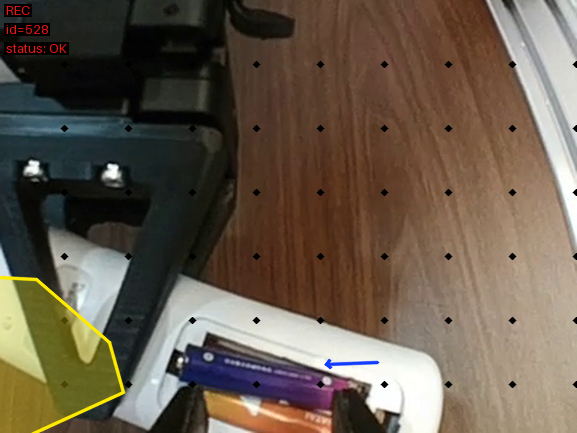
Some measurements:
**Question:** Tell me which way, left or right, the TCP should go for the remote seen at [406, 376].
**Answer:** right

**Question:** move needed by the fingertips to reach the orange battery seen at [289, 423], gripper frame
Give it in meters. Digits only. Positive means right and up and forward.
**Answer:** (+0.006, -0.024, +0.014)

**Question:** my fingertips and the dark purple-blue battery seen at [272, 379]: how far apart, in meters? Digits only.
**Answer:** 0.025

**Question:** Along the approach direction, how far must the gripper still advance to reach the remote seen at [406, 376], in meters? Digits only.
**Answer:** 0.023

